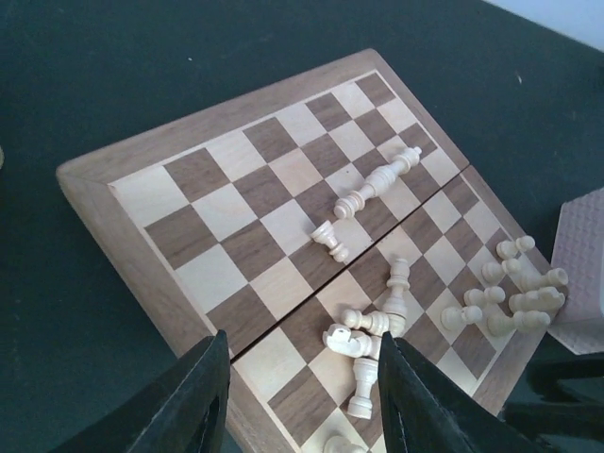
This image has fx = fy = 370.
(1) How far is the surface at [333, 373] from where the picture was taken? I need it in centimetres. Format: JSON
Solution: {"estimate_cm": 22}
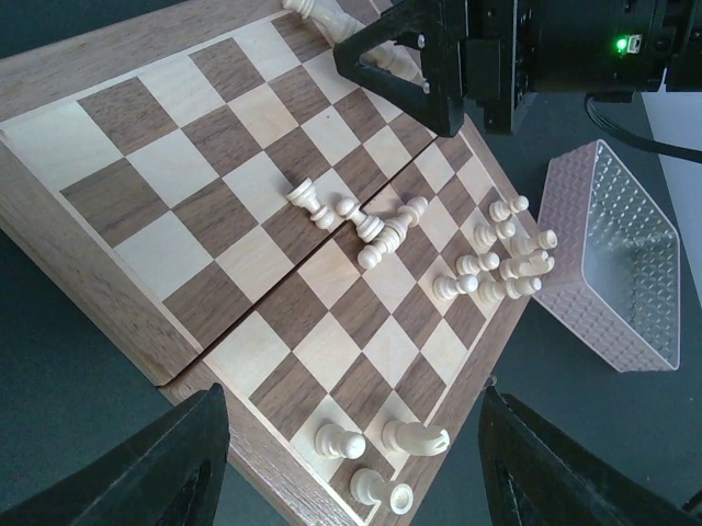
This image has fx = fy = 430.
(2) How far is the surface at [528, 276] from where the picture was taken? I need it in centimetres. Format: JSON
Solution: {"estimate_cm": 30}
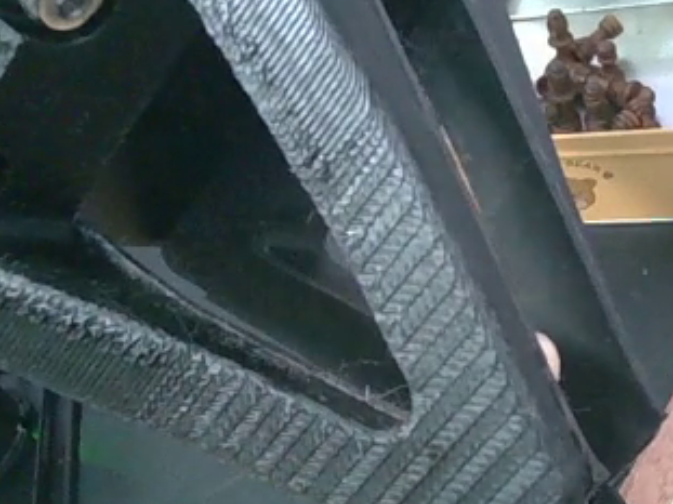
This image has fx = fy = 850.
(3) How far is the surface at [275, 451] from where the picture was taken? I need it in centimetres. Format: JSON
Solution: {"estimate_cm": 8}
